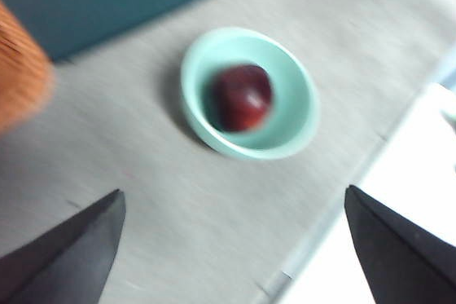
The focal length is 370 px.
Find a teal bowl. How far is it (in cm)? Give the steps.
Pixel: (287, 130)
Edge pixels: (181, 93), (317, 93)
Size in pixels = 317 − 181 = 136 px
Actual size ≈ 12.3 cm
Distance = focal length × actual size / size in pixels = 370 × 12.3 / 136 = 33.5 cm
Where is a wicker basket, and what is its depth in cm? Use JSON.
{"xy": [10, 68], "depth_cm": 24.6}
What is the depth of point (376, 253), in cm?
9.9
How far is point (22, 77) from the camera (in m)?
0.24
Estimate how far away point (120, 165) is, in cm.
29.5
